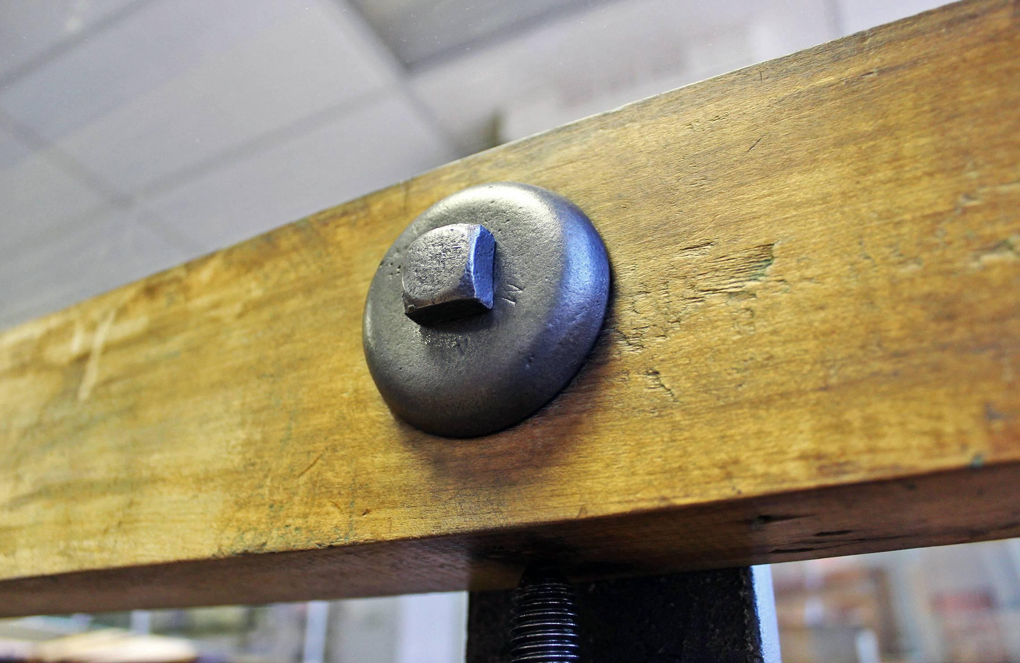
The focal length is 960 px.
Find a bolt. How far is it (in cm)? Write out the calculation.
Position in the image: (449, 274)
Endpoints: (414, 321), (483, 226)
Size in the image = √((483 - 414)² + (321 - 226)²) = 117 px
Physical size ≈ 2.9 cm
Depth = focal length × physical size / size in the image = 960 × 2.9 / 117 = 23.8 cm
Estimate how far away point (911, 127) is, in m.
0.229
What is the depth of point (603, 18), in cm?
31.7
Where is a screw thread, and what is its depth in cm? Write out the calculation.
Position in the image: (545, 619)
Endpoints: (542, 568), (547, 662)
Size in the image = √((547 - 542)² + (662 - 568)²) = 94 px
Physical size ≈ 2.5 cm
Depth = focal length × physical size / size in the image = 960 × 2.5 / 94 = 25.5 cm
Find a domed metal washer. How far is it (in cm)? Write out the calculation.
Position in the image: (485, 309)
Endpoints: (396, 413), (573, 205)
Size in the image = √((573 - 396)² + (413 - 205)²) = 273 px
Physical size ≈ 7.0 cm
Depth = focal length × physical size / size in the image = 960 × 7.0 / 273 = 24.6 cm
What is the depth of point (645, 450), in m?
0.227
